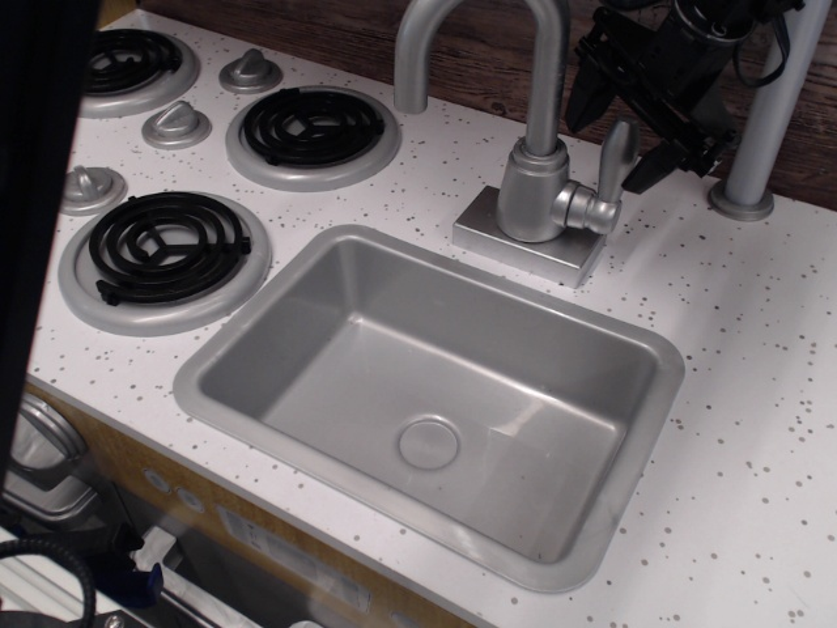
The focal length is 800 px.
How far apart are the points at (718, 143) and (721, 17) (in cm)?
6.7
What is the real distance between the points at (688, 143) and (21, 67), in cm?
35.6
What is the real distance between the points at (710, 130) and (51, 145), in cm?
34.4
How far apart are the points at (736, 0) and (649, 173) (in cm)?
11.0
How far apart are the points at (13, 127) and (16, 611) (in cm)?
20.1
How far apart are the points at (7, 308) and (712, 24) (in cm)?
32.9
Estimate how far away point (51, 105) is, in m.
0.144
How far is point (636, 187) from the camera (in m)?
0.459
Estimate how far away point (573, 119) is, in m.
0.469
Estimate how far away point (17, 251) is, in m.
0.155
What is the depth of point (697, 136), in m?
0.418
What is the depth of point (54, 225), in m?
0.157
